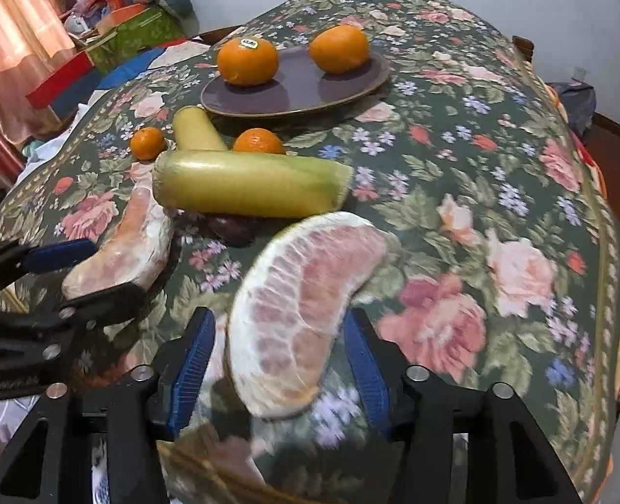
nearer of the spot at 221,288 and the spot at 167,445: the spot at 167,445
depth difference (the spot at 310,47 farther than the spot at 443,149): 57 mm
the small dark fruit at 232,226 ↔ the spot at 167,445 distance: 126 mm
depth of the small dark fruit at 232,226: 172 mm
